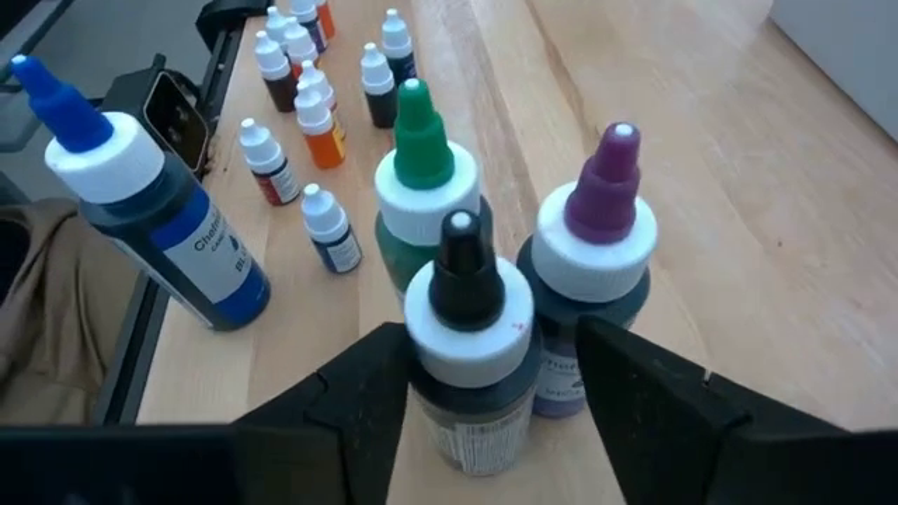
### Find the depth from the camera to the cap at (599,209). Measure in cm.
10.0 cm.

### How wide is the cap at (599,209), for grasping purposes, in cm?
1.3 cm.

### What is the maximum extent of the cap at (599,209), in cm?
2.6 cm.

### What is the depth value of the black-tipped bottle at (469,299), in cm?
8.7 cm.

